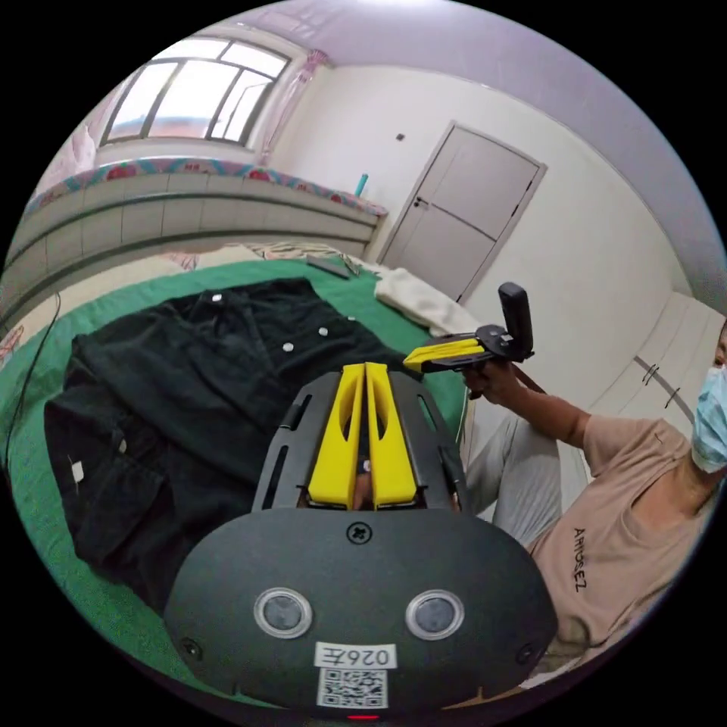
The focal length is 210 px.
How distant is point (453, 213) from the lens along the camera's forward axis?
73.01 inches

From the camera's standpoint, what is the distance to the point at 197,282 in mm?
400

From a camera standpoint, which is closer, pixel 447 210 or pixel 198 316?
pixel 198 316

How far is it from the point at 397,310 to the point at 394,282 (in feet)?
0.450

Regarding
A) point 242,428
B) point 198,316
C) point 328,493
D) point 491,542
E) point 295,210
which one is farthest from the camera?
point 295,210

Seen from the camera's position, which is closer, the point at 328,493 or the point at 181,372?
the point at 328,493

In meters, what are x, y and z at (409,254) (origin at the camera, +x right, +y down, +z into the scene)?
(0.502, -1.392, 2.320)

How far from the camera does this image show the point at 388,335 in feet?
2.051

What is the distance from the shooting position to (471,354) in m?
0.278

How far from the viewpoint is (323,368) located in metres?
0.390

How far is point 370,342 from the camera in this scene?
0.514 metres

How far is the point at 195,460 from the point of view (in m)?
0.189

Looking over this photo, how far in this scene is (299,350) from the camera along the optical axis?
0.396 m

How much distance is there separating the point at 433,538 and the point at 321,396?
73mm

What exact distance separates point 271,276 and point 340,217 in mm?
1672

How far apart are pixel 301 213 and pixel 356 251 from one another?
113.4 cm

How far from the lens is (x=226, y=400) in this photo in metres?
0.260

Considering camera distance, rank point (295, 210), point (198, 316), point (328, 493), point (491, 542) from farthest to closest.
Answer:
point (295, 210), point (198, 316), point (328, 493), point (491, 542)

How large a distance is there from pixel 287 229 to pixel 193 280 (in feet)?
4.282

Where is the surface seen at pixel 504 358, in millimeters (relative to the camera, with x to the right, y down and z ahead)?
(198, -18, 271)

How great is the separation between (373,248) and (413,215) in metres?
0.653

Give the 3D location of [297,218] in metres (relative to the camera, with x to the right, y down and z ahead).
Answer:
(-0.545, -1.180, 1.357)
